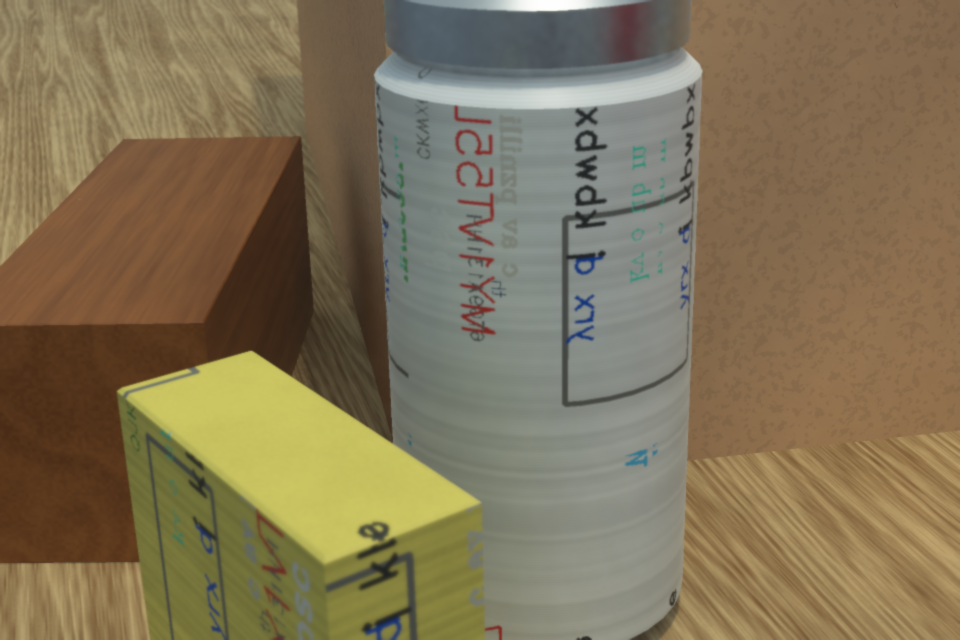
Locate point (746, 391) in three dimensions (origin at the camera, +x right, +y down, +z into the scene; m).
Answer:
(0.077, 0.021, 0.402)

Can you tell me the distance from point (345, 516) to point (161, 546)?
61 millimetres

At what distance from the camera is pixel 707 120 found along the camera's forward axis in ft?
1.208

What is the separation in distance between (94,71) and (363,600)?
780 mm

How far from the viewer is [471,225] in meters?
0.276

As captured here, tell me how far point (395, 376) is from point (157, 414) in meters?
0.074

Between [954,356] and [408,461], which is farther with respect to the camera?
[954,356]

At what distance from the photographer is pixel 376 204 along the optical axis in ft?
1.329

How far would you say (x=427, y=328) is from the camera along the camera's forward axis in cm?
29.2

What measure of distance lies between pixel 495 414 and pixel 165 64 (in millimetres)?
709

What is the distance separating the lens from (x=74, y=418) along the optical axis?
34.6cm

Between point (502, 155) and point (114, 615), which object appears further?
point (114, 615)

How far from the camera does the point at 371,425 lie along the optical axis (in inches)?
17.02

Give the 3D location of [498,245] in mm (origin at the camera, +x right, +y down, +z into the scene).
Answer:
(4, -15, 276)

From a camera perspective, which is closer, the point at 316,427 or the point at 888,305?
the point at 316,427

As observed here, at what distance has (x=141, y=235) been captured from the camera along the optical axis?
0.396 meters

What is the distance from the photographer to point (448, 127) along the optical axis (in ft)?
0.888
